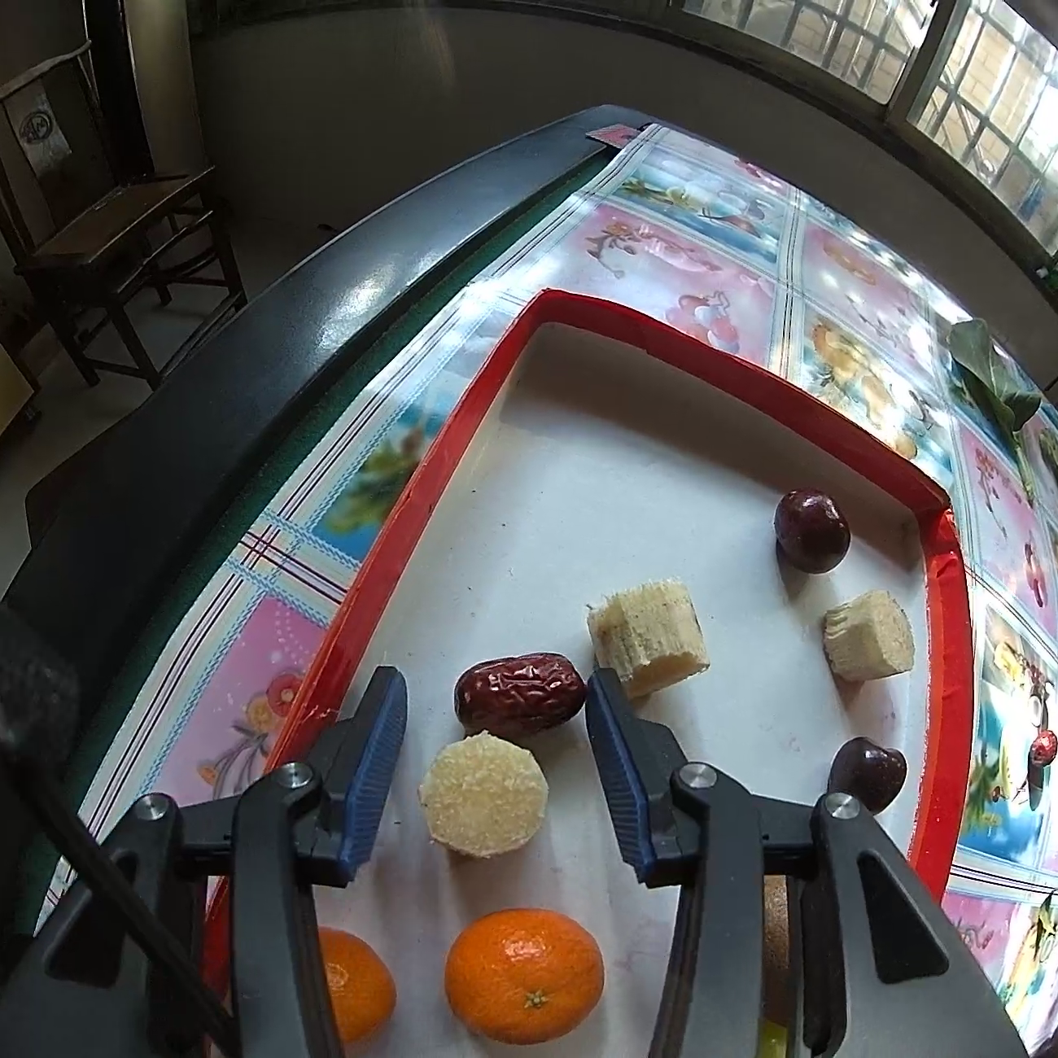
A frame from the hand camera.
Query: How long is it, the wrinkled red date? (in cm) Round it. Say it as you would aloud.
Result: three centimetres
Query: From the camera, how far is the dark cherry at column 810, row 526? (in cm) Round it. Say it as you would aloud.
Result: fourteen centimetres
Query: Find the real distance, not the image one, between the dark cherry at column 810, row 526 and the wrinkled red date at column 531, row 692. (in cm) Round it. Say it as you would aloud.
Result: eleven centimetres
Query: How far into the scene is the red-rimmed white tray, counting from the camera? (in cm) Round it. Say it as you would aloud.
Result: seventeen centimetres
